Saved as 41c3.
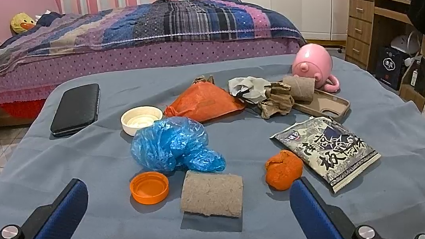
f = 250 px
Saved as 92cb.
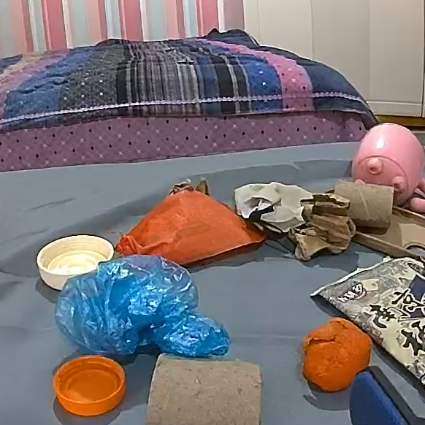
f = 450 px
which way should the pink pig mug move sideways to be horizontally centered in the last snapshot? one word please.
left

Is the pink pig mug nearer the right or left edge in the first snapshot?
right

